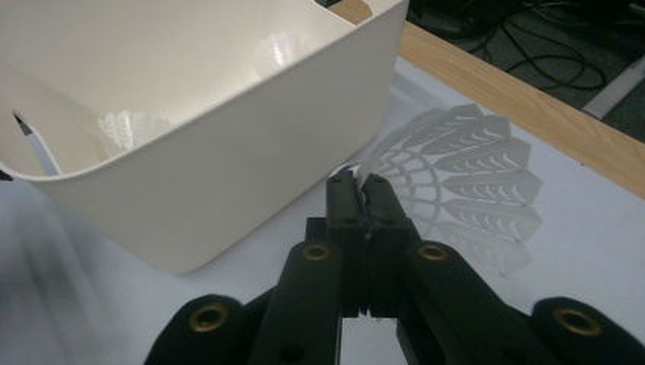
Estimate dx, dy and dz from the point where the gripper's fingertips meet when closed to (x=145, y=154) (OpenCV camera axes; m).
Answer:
(-0.086, -0.019, 0.031)

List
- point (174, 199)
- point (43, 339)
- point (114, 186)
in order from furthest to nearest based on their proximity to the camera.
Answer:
point (43, 339) → point (174, 199) → point (114, 186)

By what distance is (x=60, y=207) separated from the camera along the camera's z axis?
0.295m

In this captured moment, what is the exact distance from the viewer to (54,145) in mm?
225

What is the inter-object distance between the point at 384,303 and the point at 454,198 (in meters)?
0.099

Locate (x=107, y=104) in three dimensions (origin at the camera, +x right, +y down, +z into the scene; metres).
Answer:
(-0.192, -0.070, 0.294)

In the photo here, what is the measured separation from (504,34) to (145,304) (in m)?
1.779

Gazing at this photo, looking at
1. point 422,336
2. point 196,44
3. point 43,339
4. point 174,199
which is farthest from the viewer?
point 196,44

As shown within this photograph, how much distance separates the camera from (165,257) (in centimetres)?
21.8

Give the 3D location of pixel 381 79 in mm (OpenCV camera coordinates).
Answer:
(45, -78, 251)

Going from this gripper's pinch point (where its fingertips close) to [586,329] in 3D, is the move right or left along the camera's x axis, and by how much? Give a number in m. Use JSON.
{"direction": "right", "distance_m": 0.035}

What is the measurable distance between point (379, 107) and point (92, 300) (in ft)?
0.896

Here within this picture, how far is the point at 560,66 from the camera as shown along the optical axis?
1383mm

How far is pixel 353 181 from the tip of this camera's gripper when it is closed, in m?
0.012

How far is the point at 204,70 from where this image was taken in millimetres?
340

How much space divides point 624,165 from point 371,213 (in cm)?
38.8

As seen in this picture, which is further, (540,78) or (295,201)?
(540,78)

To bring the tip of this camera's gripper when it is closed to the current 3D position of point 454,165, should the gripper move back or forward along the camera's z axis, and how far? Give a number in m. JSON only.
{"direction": "forward", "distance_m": 0.048}

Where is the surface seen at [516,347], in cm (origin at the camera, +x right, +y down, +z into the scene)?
(2.9, 2.5, 4.9)

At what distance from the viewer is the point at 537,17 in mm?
1580

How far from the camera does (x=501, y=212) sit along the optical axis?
6.19 inches

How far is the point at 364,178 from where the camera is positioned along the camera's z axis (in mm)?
129

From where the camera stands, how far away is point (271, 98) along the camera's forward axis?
17.5 cm

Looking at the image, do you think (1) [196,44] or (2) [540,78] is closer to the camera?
(1) [196,44]

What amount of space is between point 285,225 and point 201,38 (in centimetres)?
19.9

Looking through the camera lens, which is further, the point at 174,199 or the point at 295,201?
the point at 295,201

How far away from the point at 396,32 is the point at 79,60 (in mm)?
245
